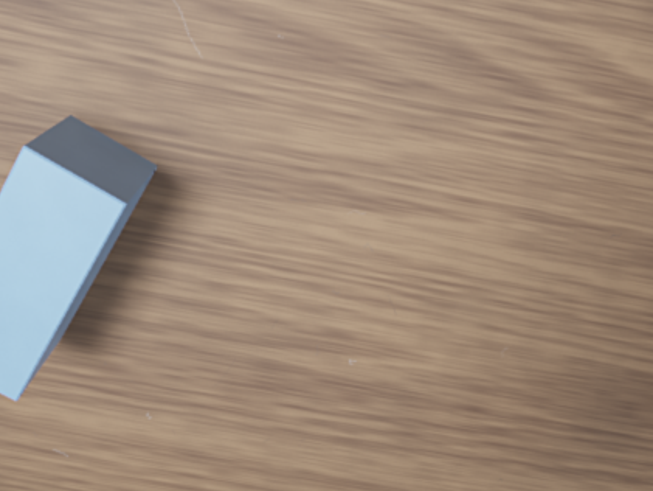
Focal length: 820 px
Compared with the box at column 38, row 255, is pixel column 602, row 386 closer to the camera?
No.
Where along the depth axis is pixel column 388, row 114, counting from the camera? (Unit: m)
Roughly 0.375 metres.
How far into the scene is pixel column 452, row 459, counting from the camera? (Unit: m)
That's 0.441 metres.
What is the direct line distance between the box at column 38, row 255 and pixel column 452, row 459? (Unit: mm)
That's roughly 240 millimetres.
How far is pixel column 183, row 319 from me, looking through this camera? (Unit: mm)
The depth is 415 millimetres.
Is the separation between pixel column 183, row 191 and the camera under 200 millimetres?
No.
